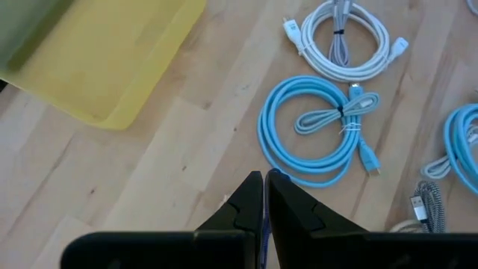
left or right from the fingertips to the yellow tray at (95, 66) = left
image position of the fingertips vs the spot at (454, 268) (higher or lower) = higher
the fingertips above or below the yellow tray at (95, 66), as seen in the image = below
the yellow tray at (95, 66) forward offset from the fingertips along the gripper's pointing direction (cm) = 23.5
